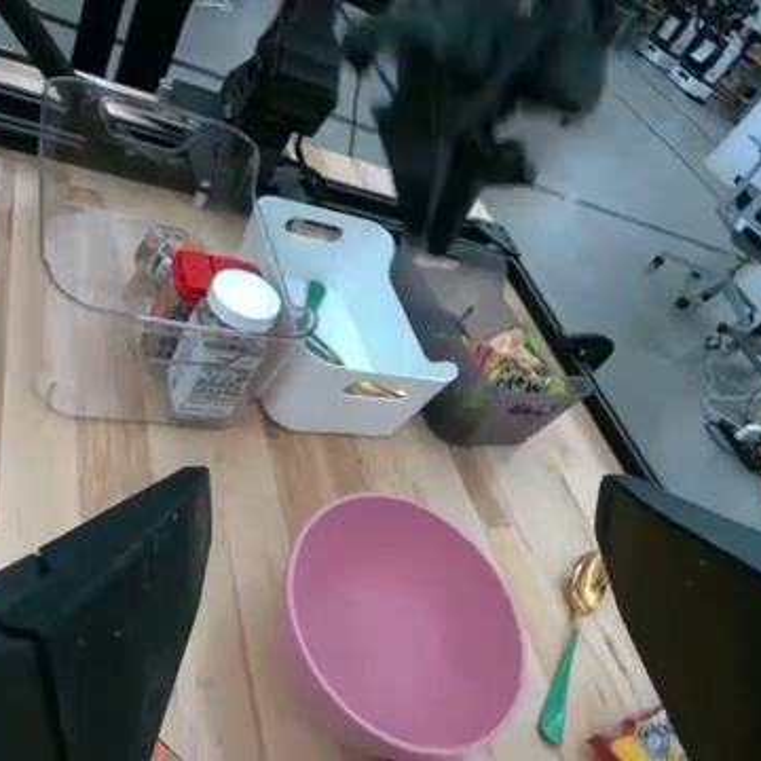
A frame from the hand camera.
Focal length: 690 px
The pink bowl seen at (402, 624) lies roughly 35.0 cm from the fingertips.
